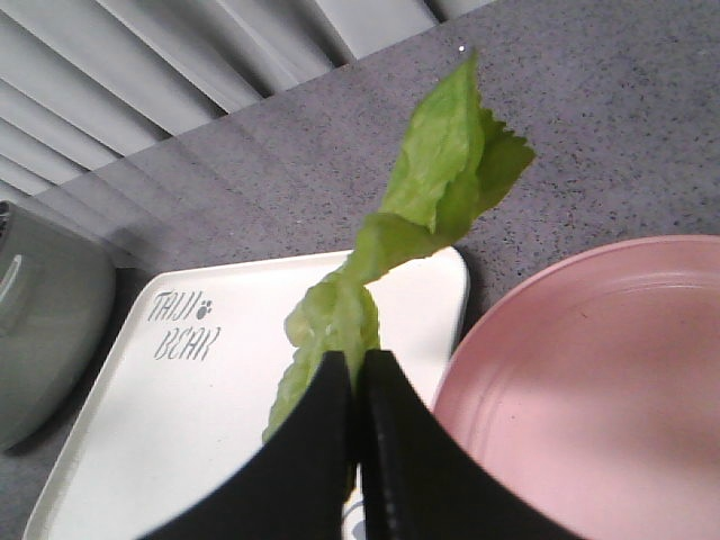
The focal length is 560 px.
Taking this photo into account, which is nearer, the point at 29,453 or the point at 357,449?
the point at 357,449

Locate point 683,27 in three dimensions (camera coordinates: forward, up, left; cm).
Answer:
(34.1, 13.8, -19.7)

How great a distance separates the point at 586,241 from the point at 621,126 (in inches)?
3.15

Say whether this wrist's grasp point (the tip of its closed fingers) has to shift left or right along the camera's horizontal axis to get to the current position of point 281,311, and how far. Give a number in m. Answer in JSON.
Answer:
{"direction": "left", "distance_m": 0.059}

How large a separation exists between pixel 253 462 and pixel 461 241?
294 millimetres

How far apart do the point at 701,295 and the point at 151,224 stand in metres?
0.595

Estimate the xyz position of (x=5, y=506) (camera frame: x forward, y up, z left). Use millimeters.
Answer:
(537, -244, 340)

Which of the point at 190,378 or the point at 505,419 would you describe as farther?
the point at 190,378

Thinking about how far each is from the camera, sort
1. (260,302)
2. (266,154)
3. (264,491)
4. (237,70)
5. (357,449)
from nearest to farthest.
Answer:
(264,491)
(357,449)
(260,302)
(266,154)
(237,70)

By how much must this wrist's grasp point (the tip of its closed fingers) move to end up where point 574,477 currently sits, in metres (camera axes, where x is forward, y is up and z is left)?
(0.120, -0.066, -0.092)

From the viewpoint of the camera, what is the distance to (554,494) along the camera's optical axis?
0.241 metres

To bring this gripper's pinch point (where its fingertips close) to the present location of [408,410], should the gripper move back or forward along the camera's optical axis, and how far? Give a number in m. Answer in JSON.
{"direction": "back", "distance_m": 0.030}

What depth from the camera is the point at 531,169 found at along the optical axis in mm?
353

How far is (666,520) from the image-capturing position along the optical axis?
21.3 centimetres

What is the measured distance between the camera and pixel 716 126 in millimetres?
292

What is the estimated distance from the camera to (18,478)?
1.804 feet

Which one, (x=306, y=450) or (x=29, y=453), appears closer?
(x=306, y=450)

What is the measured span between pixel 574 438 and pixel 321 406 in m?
0.196

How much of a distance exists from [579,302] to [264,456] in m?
0.225

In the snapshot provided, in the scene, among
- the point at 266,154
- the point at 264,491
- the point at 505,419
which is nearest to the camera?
the point at 264,491

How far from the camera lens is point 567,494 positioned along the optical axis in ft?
0.781

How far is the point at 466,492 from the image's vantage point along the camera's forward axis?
2.68 inches

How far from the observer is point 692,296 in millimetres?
241

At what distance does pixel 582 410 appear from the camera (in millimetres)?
252

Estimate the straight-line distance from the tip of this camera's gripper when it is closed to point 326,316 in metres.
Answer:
0.021

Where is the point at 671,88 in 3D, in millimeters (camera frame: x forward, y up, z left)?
(322, 95, -179)

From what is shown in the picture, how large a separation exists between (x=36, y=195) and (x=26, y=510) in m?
0.748
